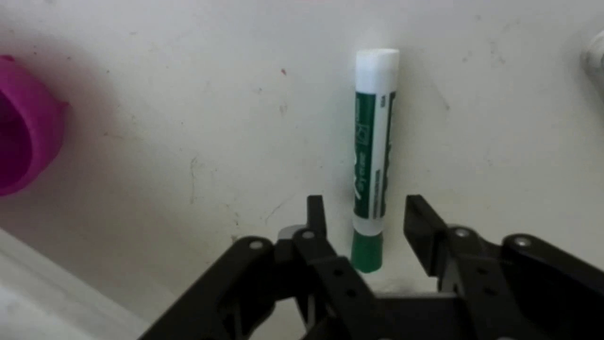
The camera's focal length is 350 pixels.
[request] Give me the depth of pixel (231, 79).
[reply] 160 millimeters
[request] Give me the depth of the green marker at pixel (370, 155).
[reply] 165 millimeters
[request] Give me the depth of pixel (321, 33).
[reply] 153 millimeters
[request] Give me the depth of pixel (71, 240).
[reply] 195 millimeters
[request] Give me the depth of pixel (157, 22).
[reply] 149 millimeters
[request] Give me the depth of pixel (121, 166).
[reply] 177 millimeters
